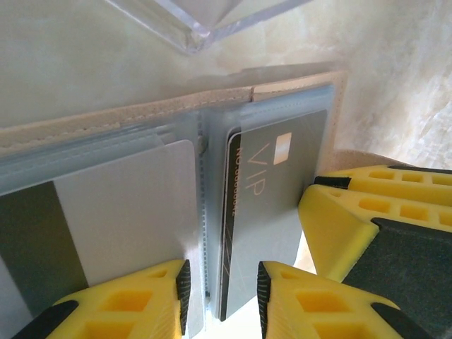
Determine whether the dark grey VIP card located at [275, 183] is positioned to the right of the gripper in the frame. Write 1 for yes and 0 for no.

1

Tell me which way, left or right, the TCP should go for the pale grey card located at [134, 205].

Hmm, left.

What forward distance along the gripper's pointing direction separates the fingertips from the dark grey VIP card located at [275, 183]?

2.5 cm from the fingertips.

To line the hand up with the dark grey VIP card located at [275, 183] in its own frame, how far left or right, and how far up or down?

Move 2.0 cm right and 2.1 cm up.

